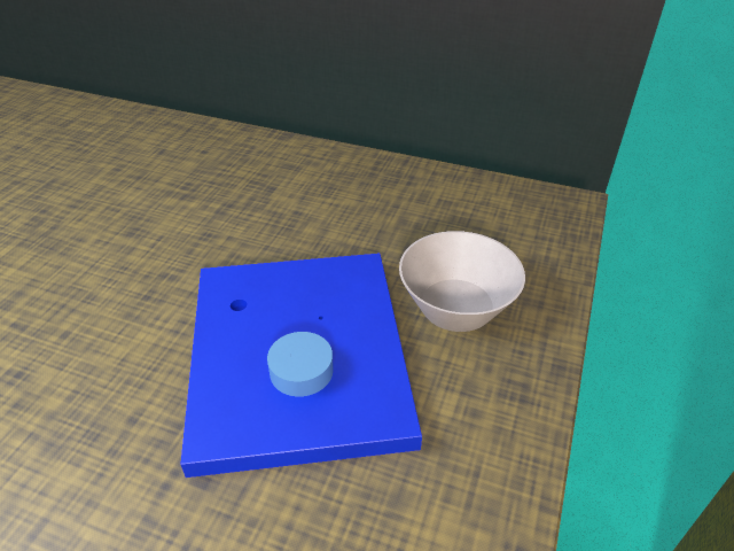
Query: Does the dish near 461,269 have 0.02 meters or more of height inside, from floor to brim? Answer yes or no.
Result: Yes
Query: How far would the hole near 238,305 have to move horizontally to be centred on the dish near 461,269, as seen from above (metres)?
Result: 0.19
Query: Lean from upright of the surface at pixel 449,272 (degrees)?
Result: 27
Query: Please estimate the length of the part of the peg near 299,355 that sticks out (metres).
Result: 0.02
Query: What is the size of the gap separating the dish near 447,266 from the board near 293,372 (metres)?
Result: 0.02
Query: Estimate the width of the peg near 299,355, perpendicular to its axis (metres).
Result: 0.05
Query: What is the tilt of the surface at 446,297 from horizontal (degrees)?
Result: 0
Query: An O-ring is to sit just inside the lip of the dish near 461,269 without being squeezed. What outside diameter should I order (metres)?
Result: 0.10
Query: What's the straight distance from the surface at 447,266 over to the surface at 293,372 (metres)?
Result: 0.19
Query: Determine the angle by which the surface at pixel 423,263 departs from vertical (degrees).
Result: 26
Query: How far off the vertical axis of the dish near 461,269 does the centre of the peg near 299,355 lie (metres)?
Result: 0.16
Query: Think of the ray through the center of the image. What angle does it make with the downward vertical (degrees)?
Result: 48
